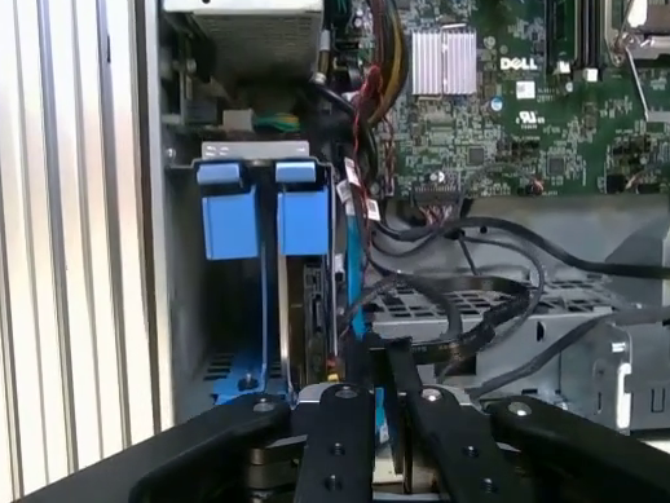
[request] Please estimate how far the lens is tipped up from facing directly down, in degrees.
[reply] About 9 deg.
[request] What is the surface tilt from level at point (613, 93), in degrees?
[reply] About 3 deg.
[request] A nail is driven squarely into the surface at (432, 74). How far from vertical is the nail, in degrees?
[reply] About 3 deg.
